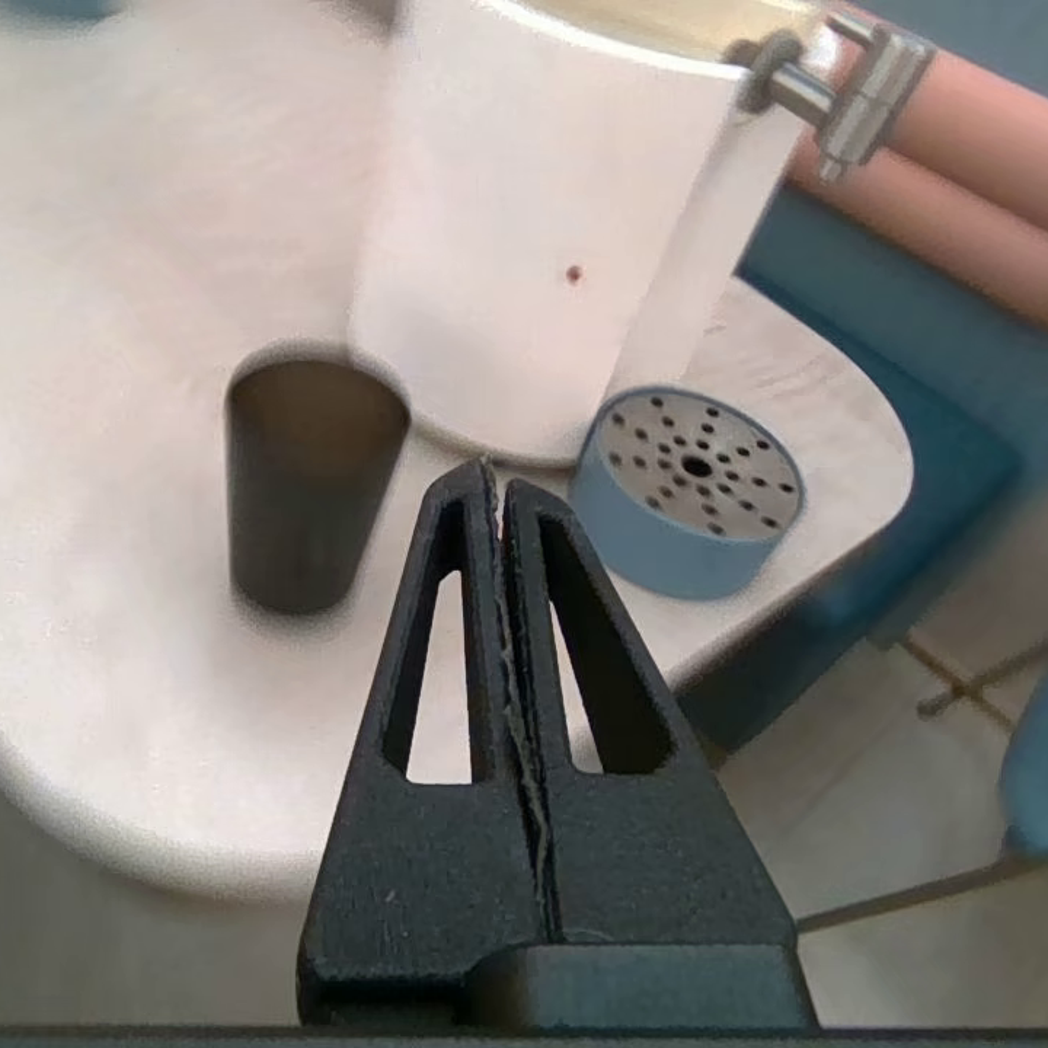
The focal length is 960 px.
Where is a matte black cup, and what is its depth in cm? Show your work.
Position in the image: (319, 419)
Edge pixels: (228, 450), (380, 505)
Span in pixels = sqrt((380 - 228)^2 + (505 - 450)^2) = 162 px
Actual span: about 7.0 cm
Distance = focal length * actual span / span in pixels = 960 * 7.0 / 162 = 41.5 cm
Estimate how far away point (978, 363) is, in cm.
130.2
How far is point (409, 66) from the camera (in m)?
0.47
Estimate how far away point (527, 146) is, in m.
0.44
